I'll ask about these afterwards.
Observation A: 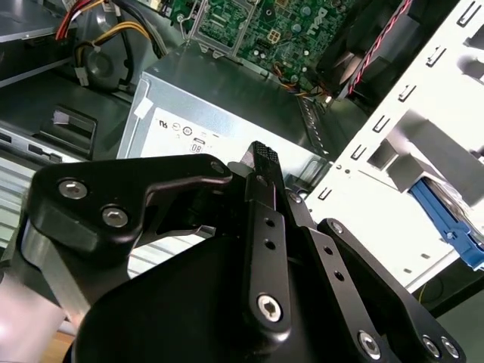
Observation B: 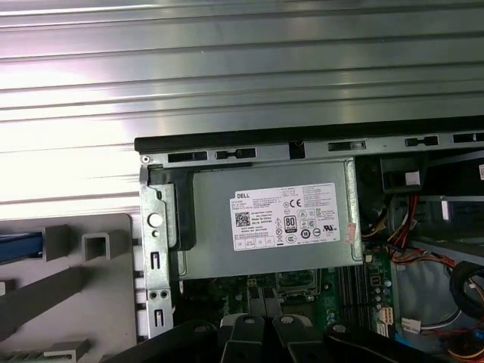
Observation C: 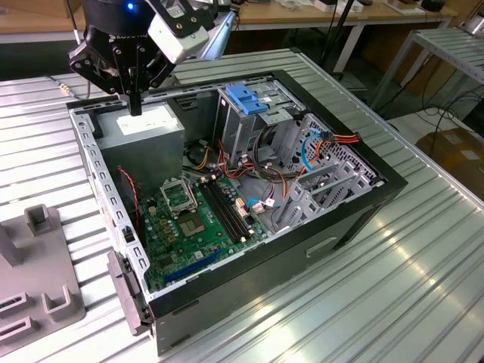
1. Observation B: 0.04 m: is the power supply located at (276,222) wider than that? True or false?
True.
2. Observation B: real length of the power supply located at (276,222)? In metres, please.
Around 0.118 m.
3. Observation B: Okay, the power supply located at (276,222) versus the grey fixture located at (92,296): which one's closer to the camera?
The power supply.
